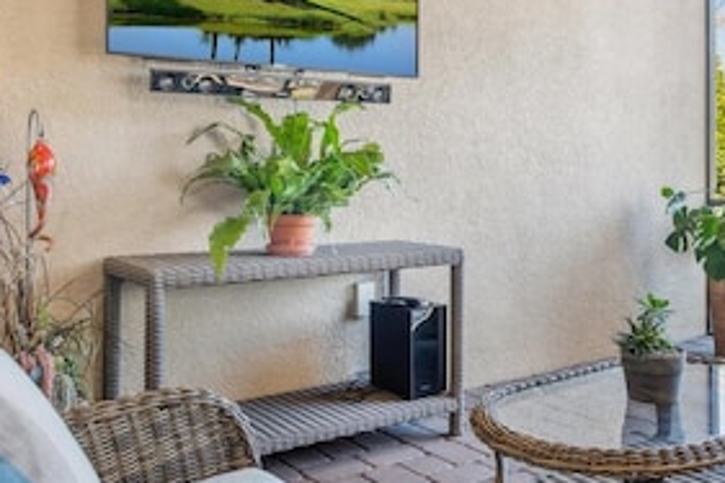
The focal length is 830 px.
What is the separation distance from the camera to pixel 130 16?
9.64 feet

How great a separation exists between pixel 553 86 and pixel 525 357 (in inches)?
54.7

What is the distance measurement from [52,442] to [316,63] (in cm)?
250

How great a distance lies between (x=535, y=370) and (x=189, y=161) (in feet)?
6.80

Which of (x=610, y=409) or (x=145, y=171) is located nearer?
(x=610, y=409)

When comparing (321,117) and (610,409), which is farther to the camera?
(321,117)

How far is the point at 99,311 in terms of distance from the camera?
9.80 feet

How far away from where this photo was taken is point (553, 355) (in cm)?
426

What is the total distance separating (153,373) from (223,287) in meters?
0.59

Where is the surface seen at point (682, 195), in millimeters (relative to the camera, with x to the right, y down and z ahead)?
(1867, -273, 4670)

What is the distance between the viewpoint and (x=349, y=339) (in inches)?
141

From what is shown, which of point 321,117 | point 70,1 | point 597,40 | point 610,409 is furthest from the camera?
point 597,40

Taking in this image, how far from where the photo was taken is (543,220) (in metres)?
4.15

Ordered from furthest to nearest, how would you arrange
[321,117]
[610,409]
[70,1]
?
[321,117] > [70,1] > [610,409]

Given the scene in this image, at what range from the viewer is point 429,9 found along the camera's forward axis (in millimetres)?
3688

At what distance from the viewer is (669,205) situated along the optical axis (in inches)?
183

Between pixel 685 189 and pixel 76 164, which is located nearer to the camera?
pixel 76 164

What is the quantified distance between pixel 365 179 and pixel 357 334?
0.75 m

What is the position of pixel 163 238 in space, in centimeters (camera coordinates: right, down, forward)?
(-73, -2, 312)

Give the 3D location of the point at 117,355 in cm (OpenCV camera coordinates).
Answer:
(-84, 38, 295)

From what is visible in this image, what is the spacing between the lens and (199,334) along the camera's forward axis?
3186mm

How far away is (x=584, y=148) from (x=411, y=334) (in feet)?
5.63

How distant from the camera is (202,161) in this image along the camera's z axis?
126 inches
